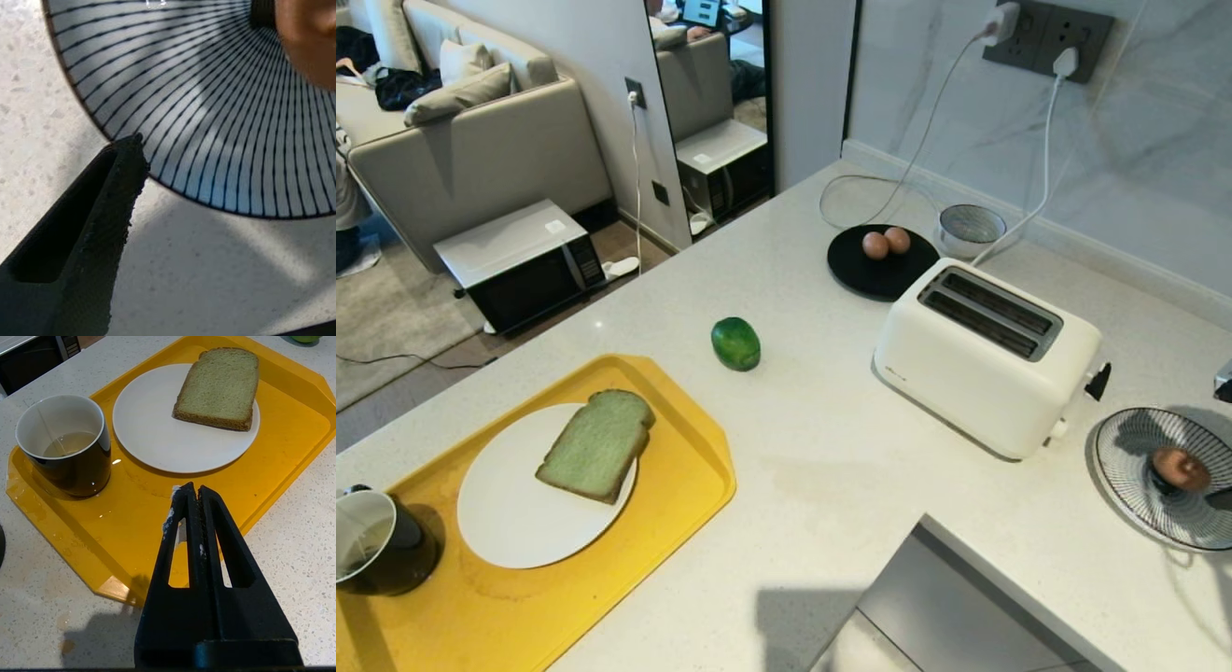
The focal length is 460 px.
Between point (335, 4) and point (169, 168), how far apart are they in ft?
0.301

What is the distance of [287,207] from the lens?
0.195 meters

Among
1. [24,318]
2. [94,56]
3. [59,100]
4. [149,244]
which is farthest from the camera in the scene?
[149,244]

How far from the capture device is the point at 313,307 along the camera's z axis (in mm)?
265

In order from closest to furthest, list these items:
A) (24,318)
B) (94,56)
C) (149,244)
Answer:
(24,318) → (94,56) → (149,244)

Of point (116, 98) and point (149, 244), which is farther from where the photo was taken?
point (149, 244)

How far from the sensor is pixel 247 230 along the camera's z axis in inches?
9.46

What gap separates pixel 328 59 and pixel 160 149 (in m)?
0.078

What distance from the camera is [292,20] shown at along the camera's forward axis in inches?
5.87

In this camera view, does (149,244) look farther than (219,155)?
Yes

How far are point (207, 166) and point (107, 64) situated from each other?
0.058m

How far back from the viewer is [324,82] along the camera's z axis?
16.0cm

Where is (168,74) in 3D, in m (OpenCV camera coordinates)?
(0.001, -0.039, 0.193)

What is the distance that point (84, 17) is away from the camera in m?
0.174

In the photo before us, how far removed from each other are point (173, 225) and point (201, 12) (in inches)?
4.29

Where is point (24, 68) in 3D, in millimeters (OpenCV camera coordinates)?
(-58, -42, 204)

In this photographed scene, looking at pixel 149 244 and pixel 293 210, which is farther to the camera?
pixel 149 244

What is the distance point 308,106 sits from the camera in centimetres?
19.3

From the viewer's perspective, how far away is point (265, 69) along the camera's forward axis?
0.620 feet

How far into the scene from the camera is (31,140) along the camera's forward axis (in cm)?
22.0

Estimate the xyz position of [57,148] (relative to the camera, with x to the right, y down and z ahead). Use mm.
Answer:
(-49, -9, 221)

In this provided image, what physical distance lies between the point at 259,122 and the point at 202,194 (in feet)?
0.134

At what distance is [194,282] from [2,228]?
10.4 cm
